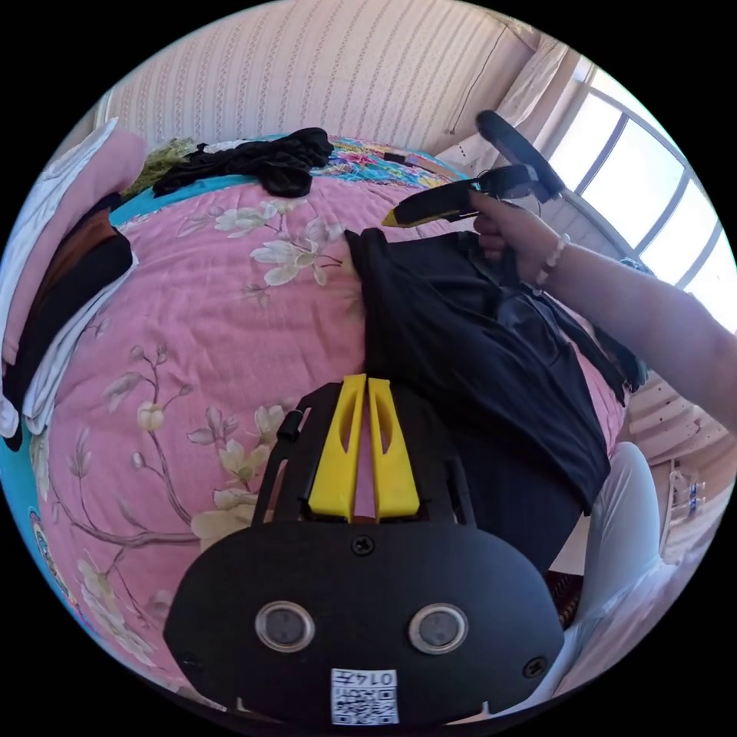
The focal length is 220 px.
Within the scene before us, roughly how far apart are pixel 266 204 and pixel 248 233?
96 millimetres

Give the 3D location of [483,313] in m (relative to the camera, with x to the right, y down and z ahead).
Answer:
(0.143, -0.080, 0.249)

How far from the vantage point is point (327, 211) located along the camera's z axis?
10.81 inches

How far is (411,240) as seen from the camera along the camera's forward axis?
11.21 inches

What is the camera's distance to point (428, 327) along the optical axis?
0.198m

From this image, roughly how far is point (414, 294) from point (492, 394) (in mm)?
133

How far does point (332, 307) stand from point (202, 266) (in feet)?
0.530

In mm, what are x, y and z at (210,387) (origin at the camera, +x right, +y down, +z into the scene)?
(-120, 8, 134)

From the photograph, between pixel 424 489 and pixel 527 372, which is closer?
pixel 424 489

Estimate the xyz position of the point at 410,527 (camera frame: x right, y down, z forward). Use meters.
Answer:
(0.010, 0.041, 0.050)

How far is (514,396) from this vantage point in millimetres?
183

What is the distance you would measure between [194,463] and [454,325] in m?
0.247

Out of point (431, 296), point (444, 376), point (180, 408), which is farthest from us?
point (431, 296)

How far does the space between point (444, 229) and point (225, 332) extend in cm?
39.8

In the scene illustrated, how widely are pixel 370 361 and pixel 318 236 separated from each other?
0.635 ft

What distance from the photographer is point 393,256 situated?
9.91 inches

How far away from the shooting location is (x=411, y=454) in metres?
0.077

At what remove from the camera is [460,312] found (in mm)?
235

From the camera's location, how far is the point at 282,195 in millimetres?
270

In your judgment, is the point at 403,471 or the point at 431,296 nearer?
the point at 403,471

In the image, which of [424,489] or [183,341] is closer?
[424,489]

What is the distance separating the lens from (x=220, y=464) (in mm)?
113

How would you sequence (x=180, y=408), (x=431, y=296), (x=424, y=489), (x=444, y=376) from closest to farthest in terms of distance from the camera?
(x=424, y=489) → (x=180, y=408) → (x=444, y=376) → (x=431, y=296)
